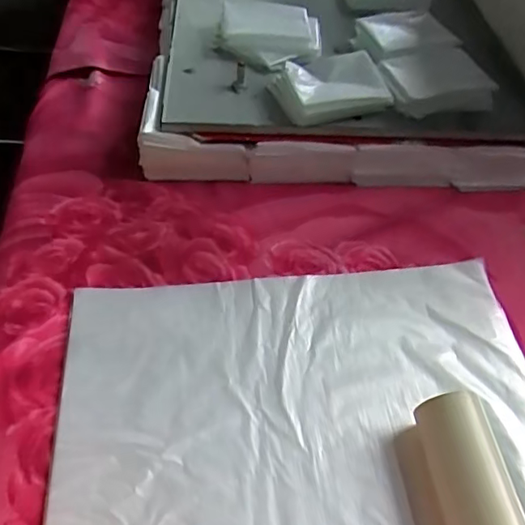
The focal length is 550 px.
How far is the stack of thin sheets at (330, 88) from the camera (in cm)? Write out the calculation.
Opposite edges: (274, 97), (383, 78)
True span ≈ 9.7 cm
Span in pixels = √((383 - 274)² + (97 - 78)²) = 111 px
Distance from the camera = focal length × true span / span in pixels = 550 × 9.7 / 111 = 48.1 cm
